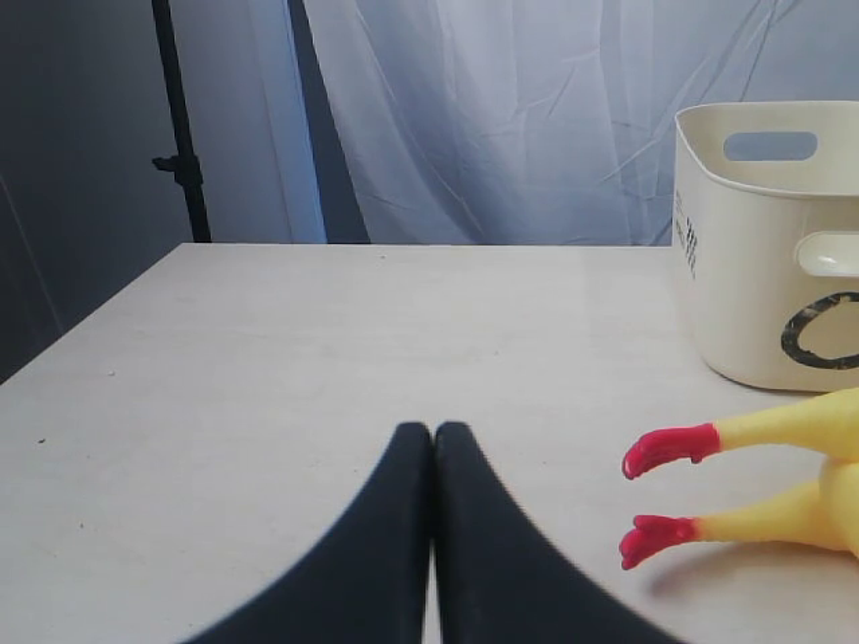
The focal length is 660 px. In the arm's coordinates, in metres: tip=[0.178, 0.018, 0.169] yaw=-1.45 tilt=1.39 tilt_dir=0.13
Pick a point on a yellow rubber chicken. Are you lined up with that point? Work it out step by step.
Yellow rubber chicken: pixel (815, 513)
Where the gripper would land, going straight down: below the picture
Error right in the picture ≈ 0.174 m
Error up in the picture ≈ 0.132 m
Picture right, in the arm's axes = (cos(yaw), sin(yaw)) = (cos(-1.45), sin(-1.45)) = (0.121, -0.993)
Picture up, in the arm's axes = (-sin(yaw), cos(yaw)) = (0.993, 0.121)
Move = error right × picture right + error up × picture up = 0.174 × (0.121, -0.993) + 0.132 × (0.993, 0.121) = (0.152, -0.157) m
New position = tip + move = (0.178, 0.018) + (0.152, -0.157) = (0.330, -0.139) m
Distance to move = √(0.152² + (-0.157)²) = 0.219 m
Lined up (within 0.02 m)? 0.219 ≥ 0.02, so no
